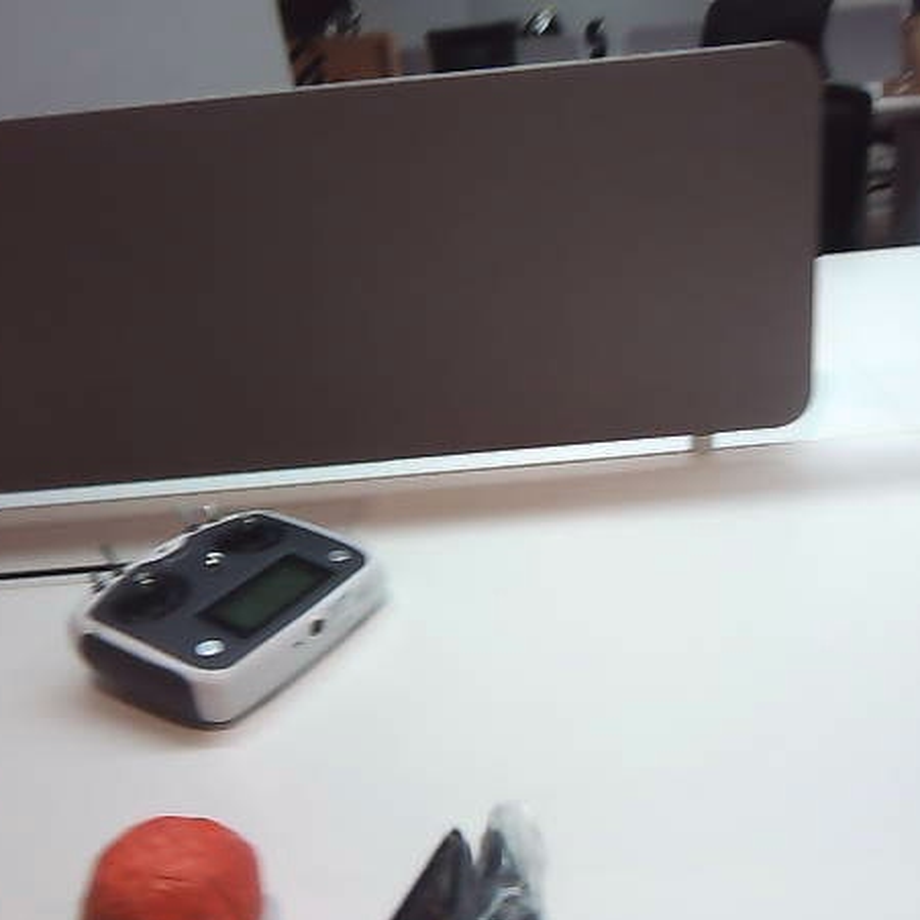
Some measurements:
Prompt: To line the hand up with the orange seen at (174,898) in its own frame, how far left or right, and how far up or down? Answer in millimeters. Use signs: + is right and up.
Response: -157, -264

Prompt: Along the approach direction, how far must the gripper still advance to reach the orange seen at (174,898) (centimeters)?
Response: 17.3

